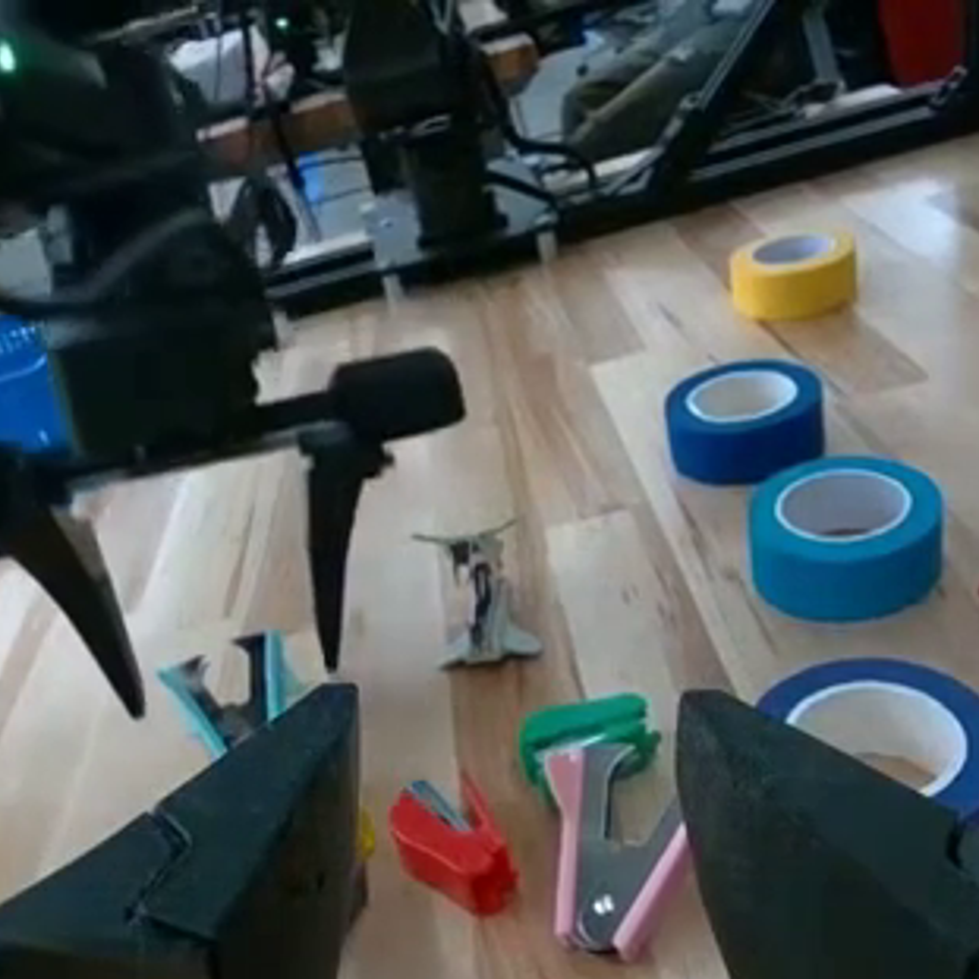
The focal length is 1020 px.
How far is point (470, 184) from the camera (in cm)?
68.3
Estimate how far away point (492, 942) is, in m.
0.262
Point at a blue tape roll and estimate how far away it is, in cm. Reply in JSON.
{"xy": [876, 706], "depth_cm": 26.7}
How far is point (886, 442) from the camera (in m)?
0.404
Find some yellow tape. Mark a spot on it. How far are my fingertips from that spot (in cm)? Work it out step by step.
Where the fingertips would meet: pixel (526, 754), depth ≈ 11.0 cm
Yellow tape: pixel (791, 269), depth ≈ 50.8 cm
Forward = object depth - fingertip depth = 50.8 - 11.0 = 39.8 cm
Right of the fingertips ≈ 17.0 cm
Down from the fingertips ≈ -17.2 cm
Total distance = √(forward² + right² + down²) = √(39.8² + 17.0² + (-17.2)²) = 46.6 cm
